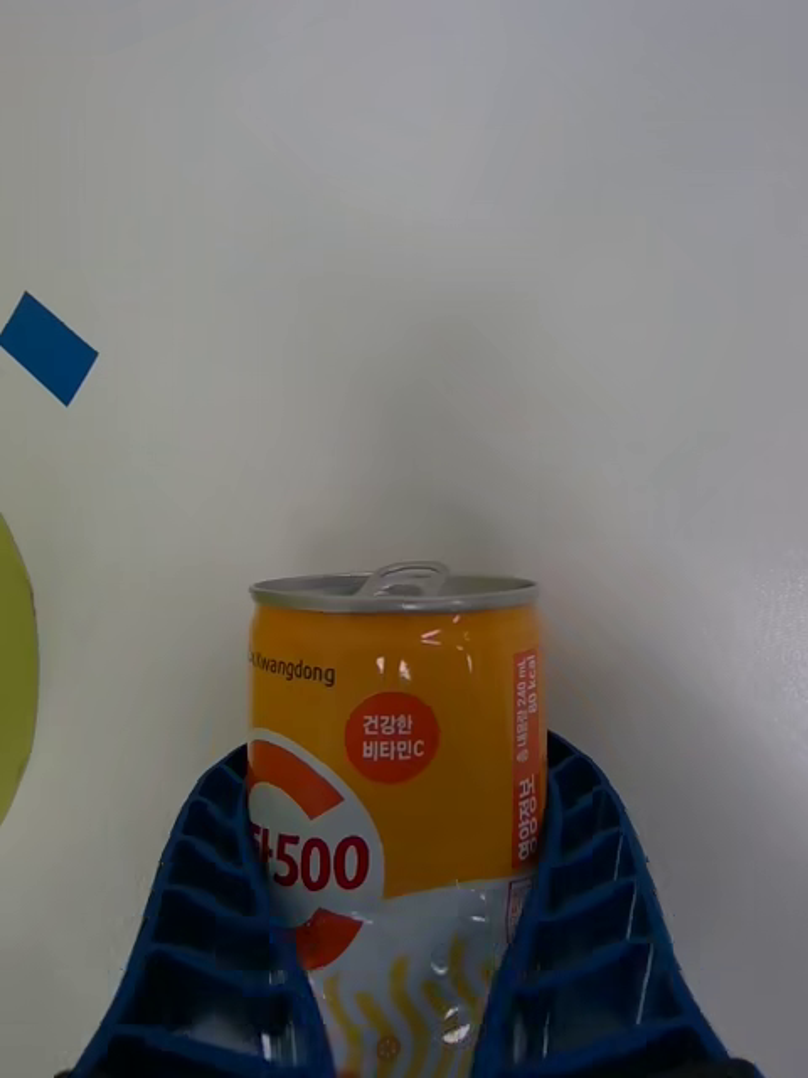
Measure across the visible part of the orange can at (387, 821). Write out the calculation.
Actual span ≈ 4.9 cm
Edges: (251, 821), (542, 821)
Apparent span = 542 - 251 = 291 px
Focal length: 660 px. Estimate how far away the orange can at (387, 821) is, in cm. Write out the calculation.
Depth = focal length * actual span / apparent span = 660 * 4.9 / 291 = 11.1 cm
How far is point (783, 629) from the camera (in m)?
0.131
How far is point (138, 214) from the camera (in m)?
0.190
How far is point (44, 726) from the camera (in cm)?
19.2
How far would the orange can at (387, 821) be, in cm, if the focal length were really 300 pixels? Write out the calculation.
Depth = focal length * actual span / apparent span = 300 * 4.9 / 291 = 5.1 cm
